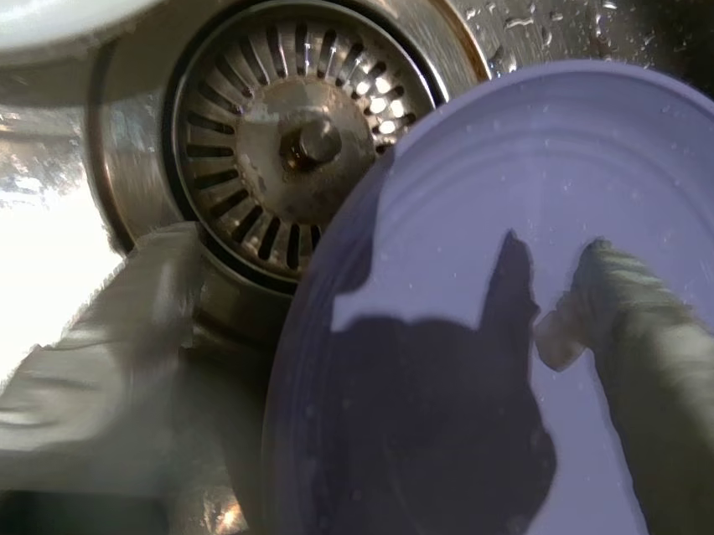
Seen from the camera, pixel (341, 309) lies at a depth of 14.1 cm.
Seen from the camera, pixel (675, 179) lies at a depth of 17.3 cm.
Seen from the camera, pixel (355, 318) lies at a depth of 14.3 cm.
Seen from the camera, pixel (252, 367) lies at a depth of 15.6 cm.
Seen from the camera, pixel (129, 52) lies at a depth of 14.0 cm.
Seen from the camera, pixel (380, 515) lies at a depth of 14.8 cm.
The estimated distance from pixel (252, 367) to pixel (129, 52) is 9.2 cm.
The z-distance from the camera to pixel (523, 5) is 16.6 cm.
